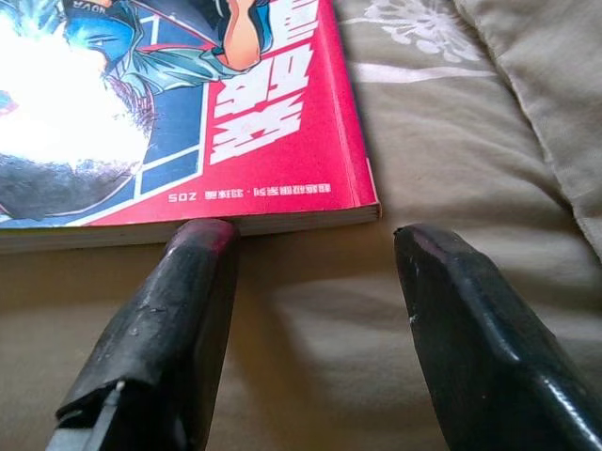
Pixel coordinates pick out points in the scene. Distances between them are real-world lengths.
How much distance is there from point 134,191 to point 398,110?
0.309 ft

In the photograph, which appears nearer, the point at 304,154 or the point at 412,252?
the point at 412,252

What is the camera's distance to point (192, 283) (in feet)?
0.211

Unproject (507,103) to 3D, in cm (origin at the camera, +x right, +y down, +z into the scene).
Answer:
(7.9, -4.4, 13.8)

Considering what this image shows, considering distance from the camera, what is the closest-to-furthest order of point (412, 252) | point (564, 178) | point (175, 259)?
1. point (175, 259)
2. point (412, 252)
3. point (564, 178)

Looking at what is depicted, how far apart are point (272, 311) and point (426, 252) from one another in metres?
0.046

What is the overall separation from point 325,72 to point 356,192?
0.052 m

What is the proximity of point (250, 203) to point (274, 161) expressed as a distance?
0.67 inches

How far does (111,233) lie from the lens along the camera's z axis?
10.5 centimetres

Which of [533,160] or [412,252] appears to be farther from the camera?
[533,160]

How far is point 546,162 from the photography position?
12.4 centimetres

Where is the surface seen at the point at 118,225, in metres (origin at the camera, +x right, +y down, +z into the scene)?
(-0.048, 0.001, 0.103)

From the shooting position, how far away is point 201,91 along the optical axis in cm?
13.0

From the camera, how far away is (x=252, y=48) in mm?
142

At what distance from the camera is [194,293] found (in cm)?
6.2

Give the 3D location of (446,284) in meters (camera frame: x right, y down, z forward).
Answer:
(0.028, 0.012, 0.071)

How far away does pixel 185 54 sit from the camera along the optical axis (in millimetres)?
139

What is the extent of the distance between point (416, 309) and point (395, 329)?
11mm

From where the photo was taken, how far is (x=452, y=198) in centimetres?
11.9

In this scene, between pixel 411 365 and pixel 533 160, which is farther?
pixel 533 160

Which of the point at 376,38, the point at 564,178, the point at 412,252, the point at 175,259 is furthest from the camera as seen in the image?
the point at 376,38

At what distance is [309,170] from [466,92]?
74mm

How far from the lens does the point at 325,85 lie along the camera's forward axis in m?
0.134
